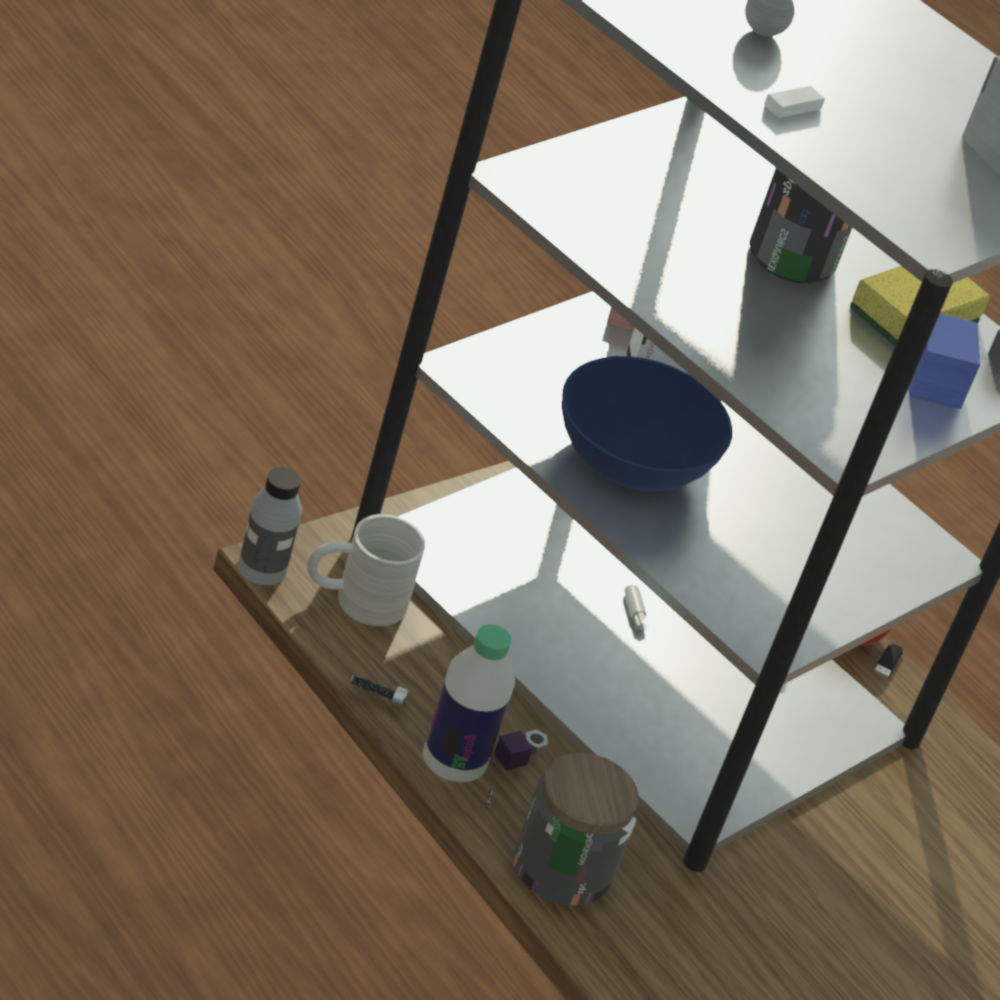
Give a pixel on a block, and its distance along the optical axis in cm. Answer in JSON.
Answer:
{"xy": [948, 363], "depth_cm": 223.1}

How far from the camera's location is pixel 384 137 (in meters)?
4.525

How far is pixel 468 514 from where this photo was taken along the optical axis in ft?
8.767

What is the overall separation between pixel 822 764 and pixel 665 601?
28.9 centimetres

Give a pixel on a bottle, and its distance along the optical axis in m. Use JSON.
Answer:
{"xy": [471, 707], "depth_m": 2.362}

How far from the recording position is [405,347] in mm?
2470

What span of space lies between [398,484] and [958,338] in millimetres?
1712

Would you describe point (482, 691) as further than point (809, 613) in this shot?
Yes

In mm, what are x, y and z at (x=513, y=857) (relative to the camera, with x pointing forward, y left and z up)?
(2358, -11, -302)

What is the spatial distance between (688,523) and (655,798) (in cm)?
24.6

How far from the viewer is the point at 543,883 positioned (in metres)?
2.325

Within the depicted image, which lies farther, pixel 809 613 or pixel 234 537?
pixel 234 537

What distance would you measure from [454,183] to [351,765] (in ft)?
4.140

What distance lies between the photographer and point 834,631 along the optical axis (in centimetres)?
234.2

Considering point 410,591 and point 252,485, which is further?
point 252,485

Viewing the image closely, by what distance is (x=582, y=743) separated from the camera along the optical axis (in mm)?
2477

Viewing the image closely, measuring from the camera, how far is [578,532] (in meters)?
2.690

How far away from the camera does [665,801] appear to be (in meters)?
2.444

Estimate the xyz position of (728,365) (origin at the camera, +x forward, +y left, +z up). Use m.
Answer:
(2.229, -0.183, 0.108)
